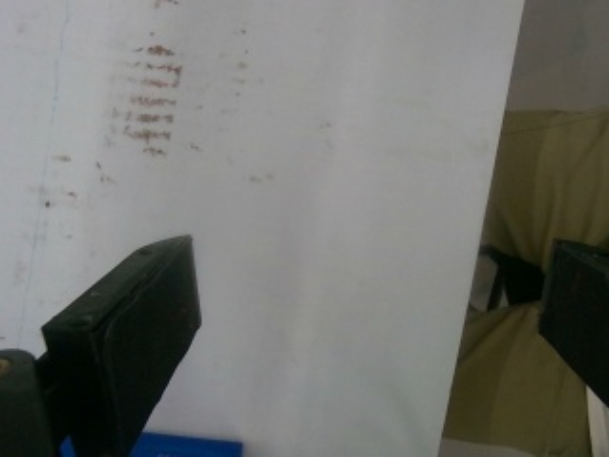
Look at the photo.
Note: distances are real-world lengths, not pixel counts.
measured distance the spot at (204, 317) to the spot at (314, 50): 19.6 centimeters
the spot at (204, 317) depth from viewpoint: 28.4 centimeters
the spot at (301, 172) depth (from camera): 28.3 centimeters
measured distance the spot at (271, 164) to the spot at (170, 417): 18.6 centimeters
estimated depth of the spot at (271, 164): 28.2 centimeters
